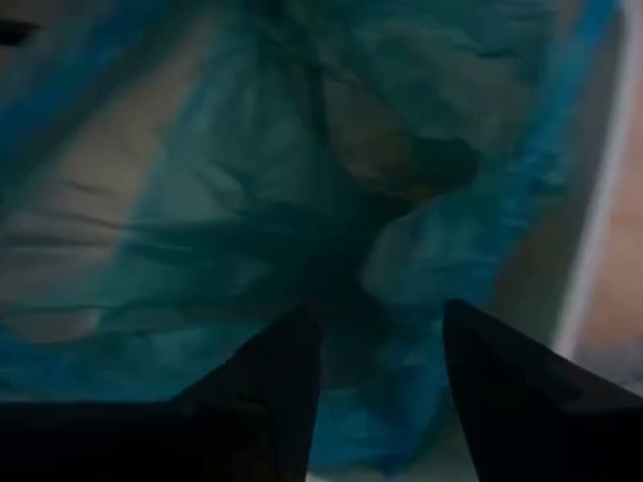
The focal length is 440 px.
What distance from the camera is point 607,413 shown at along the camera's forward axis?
0.176ft

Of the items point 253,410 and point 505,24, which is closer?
point 253,410

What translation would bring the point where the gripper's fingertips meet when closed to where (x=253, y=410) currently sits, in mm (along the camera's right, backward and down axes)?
(-23, 52, 3)

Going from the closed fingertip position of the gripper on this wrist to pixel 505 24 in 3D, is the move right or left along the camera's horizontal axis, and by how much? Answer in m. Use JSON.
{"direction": "right", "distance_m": 0.062}

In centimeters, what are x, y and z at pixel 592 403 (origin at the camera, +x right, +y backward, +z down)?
(3.7, -5.7, 2.2)

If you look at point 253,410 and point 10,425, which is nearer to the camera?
point 10,425

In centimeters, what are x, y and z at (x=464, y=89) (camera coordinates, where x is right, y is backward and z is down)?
(6.3, -19.0, -6.7)

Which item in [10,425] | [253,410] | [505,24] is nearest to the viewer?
[10,425]

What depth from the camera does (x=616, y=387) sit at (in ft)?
0.20

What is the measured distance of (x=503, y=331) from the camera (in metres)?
0.08

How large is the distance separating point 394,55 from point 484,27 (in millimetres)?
41

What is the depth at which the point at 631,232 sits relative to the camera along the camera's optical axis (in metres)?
0.40

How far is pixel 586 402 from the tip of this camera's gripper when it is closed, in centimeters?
5.6

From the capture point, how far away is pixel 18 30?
487 mm

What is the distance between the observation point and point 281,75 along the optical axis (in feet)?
0.75

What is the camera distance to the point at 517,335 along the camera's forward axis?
0.267ft

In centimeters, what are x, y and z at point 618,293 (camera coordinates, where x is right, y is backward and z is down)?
(27.0, -38.5, 4.8)

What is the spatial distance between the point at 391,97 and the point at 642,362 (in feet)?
0.73

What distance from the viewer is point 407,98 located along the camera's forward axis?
0.694 ft

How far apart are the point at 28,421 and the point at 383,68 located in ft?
0.68

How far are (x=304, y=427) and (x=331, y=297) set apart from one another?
0.511 feet

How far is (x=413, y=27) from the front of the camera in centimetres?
19.2

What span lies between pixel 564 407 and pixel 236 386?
0.04 m

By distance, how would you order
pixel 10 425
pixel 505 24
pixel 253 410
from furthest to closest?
pixel 505 24 > pixel 253 410 > pixel 10 425

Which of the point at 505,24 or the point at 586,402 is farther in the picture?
the point at 505,24

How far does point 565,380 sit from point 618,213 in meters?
0.42
